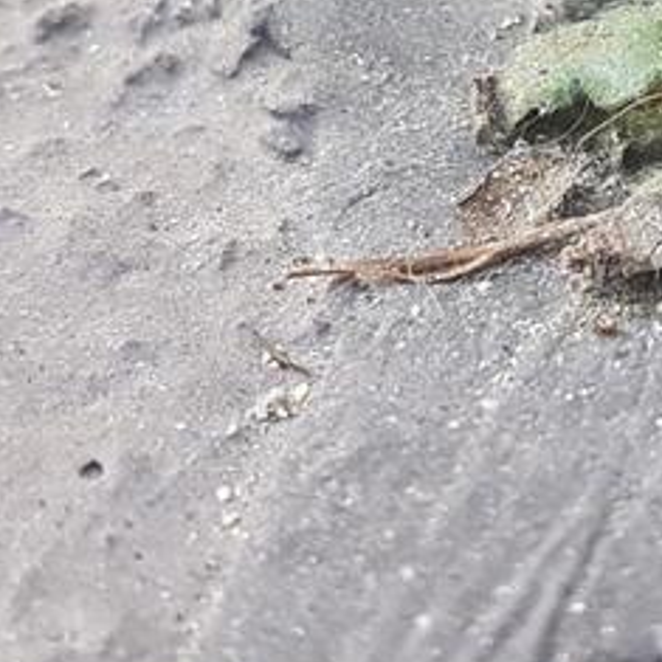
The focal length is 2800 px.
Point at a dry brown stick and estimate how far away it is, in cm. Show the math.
Location: (449, 257)
Edges: (291, 277), (601, 215)
Size in pixels = √((601 − 291)² + (277 − 215)²) = 316 px
True size ≈ 2.3 cm
Depth = focal length × true size / size in pixels = 2800 × 2.3 / 316 = 20.4 cm
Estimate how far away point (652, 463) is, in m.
0.191
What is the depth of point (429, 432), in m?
0.194
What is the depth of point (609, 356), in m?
0.198
